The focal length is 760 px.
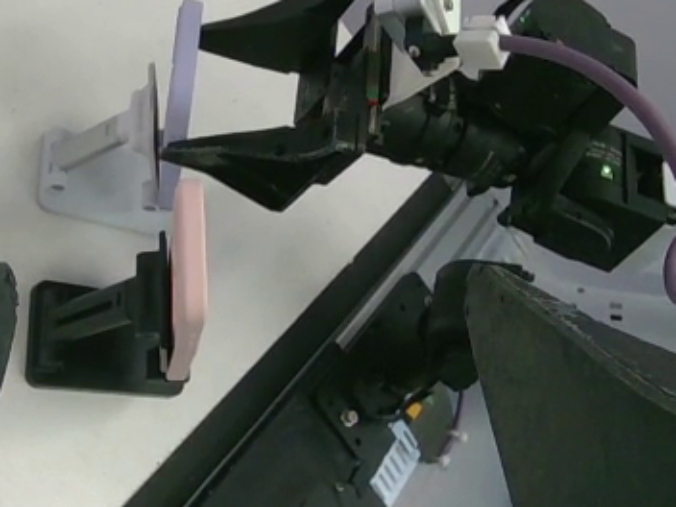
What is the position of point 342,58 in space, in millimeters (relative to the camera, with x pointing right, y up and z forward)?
(2, 113, 433)

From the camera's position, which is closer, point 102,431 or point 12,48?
point 102,431

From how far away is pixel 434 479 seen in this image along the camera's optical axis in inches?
27.24

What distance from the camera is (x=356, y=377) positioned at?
0.653 metres

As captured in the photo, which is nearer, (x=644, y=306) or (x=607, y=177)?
(x=607, y=177)

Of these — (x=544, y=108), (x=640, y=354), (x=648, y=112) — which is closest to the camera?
(x=640, y=354)

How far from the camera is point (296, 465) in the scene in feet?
1.910

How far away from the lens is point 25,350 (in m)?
0.467

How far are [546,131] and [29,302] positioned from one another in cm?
33.4

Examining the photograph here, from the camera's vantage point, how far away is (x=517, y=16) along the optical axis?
382mm

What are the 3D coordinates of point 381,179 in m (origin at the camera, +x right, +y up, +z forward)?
(0.043, 0.077, 0.788)

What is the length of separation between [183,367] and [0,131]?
0.709ft

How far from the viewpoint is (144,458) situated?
50.4 cm

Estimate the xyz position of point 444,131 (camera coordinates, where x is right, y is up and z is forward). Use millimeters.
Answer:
(58, 68, 423)

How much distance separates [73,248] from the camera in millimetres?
510

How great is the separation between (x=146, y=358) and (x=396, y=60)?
26.9 cm

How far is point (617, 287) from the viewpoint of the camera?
1.892ft

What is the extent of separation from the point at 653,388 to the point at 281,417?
1.693 ft

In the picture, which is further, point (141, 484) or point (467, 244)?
point (467, 244)

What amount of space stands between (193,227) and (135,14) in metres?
0.336

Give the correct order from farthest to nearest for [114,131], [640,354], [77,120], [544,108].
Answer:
1. [77,120]
2. [114,131]
3. [544,108]
4. [640,354]

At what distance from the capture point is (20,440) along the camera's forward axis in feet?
1.470

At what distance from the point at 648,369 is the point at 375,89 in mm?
299
